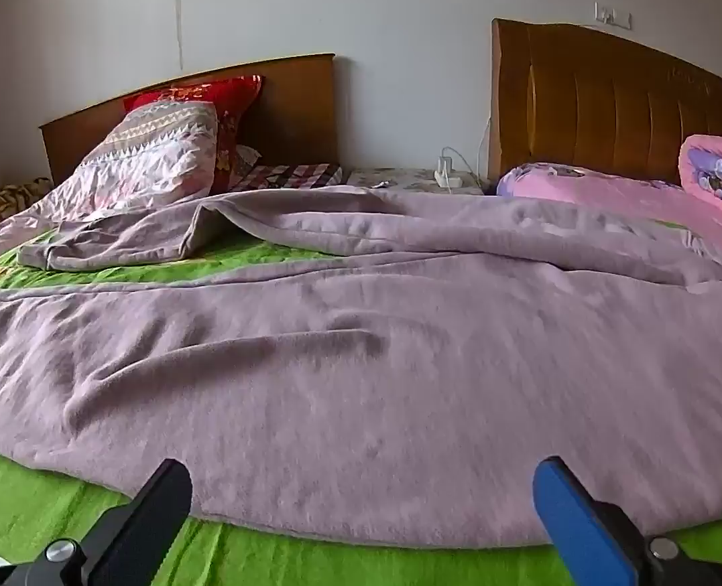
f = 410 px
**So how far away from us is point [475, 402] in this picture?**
7.4 inches

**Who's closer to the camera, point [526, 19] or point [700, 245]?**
point [700, 245]

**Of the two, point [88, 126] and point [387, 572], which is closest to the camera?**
point [387, 572]

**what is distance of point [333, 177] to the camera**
55.2 inches

